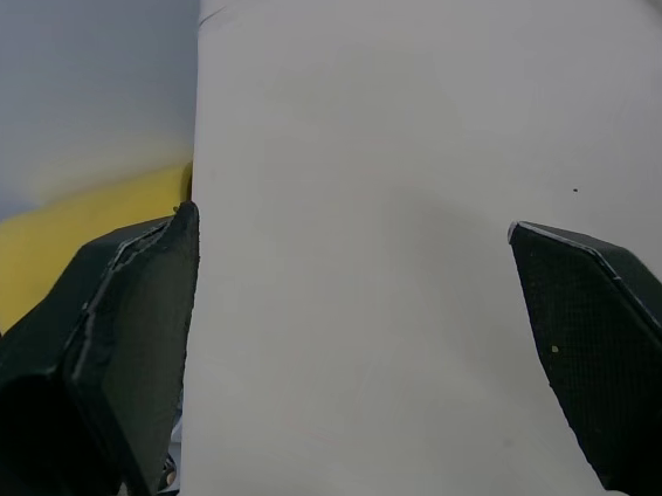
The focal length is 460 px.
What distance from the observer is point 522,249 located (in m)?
0.095

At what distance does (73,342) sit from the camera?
56mm

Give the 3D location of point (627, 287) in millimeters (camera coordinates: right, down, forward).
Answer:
(42, 6, 64)

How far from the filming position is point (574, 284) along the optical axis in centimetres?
7.5

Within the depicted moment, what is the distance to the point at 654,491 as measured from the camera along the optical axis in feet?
0.197

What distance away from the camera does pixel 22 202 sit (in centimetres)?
88.1

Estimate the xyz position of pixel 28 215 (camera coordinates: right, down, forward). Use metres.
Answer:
(-0.509, -0.054, 0.779)

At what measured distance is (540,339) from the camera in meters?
0.088

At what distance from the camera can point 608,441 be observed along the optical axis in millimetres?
67

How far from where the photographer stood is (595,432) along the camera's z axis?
0.070 meters

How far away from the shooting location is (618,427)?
65mm

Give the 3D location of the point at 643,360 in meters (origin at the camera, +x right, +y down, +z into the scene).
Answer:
(0.042, 0.015, 0.060)

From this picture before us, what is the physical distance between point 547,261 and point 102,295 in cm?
7.4
